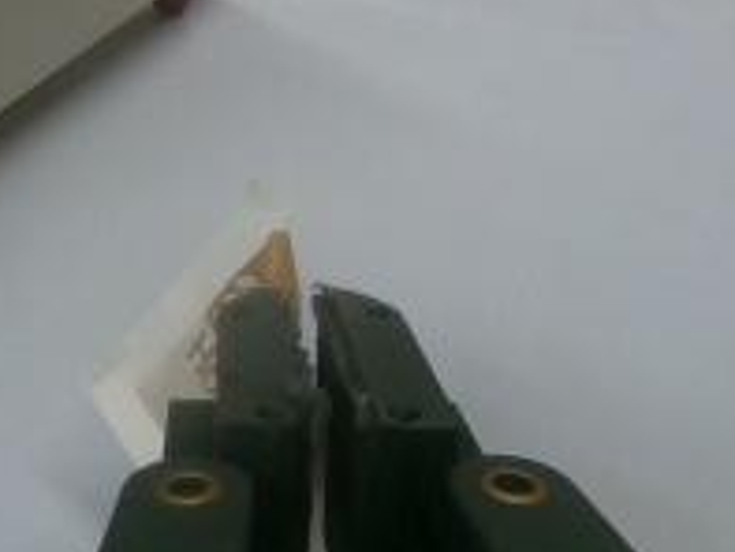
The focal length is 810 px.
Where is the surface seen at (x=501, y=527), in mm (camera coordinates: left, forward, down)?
(-10, 67, 20)

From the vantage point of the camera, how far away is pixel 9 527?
15.1cm

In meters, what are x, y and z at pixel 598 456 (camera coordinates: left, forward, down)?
(-0.046, 0.176, 0.037)

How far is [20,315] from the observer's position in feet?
0.610

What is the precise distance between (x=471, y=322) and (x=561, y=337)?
0.066ft

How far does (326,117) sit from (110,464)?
0.128 meters

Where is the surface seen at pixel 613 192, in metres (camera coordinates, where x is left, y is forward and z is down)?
(-0.064, 0.233, -0.022)

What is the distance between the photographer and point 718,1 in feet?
1.000

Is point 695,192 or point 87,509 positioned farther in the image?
point 695,192

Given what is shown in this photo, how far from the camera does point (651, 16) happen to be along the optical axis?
0.968 ft

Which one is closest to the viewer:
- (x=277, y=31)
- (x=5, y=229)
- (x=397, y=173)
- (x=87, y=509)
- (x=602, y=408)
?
(x=87, y=509)

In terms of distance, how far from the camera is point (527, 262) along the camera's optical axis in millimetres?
212

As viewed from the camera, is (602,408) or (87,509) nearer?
(87,509)

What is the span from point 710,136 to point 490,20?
82mm

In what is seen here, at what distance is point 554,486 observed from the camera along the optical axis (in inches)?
2.88

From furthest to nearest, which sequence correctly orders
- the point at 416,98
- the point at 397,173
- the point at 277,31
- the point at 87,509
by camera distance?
the point at 277,31 → the point at 416,98 → the point at 397,173 → the point at 87,509

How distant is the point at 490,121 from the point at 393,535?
0.620 ft

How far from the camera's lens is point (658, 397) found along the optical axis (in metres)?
0.188

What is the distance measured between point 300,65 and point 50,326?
4.90 inches

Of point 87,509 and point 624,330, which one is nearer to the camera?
point 87,509

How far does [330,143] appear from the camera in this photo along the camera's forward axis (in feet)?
0.782

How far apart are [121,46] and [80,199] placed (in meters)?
0.076

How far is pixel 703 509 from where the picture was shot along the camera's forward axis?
17.0 centimetres
